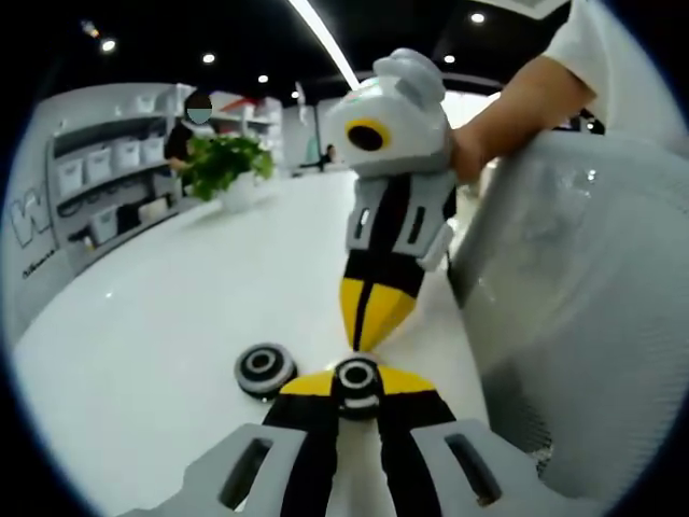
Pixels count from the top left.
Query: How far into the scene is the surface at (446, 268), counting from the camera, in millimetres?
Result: 263 millimetres
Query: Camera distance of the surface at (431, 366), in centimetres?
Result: 14.4 centimetres
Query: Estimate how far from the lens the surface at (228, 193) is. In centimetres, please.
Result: 67.0 centimetres
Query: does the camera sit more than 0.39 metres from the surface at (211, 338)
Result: no
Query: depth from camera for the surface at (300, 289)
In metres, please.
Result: 0.249 metres
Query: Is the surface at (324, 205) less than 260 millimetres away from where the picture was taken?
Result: no
